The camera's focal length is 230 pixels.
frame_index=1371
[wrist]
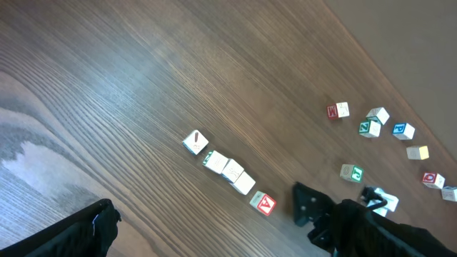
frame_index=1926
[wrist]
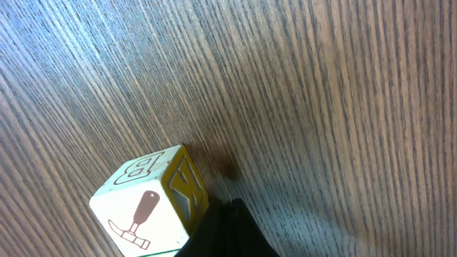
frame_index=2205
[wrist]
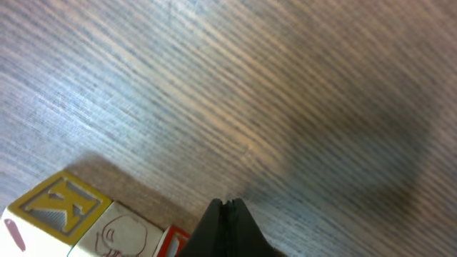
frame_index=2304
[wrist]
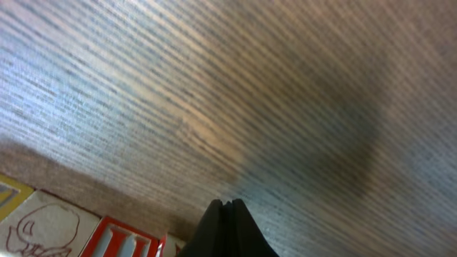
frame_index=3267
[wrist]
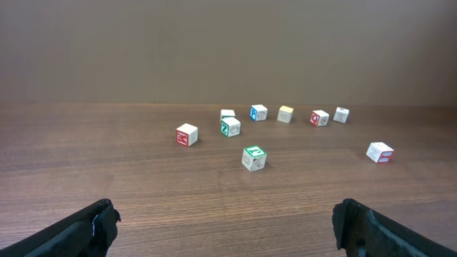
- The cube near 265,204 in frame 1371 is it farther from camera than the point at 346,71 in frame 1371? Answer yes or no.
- no
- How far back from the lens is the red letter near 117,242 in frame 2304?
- Maybe 107 mm.
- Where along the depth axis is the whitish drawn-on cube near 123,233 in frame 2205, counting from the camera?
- 107 mm.
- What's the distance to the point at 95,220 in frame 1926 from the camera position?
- Looks like 127 mm.
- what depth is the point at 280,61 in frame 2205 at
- Depth: 86 mm.
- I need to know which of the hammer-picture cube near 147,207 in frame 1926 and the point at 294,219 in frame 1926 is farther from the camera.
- That's the point at 294,219 in frame 1926.
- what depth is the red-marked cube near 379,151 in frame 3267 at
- That's 448 mm.
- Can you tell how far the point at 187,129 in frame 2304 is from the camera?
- I'd estimate 93 mm.
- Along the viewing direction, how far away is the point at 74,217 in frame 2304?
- I'd estimate 103 mm.
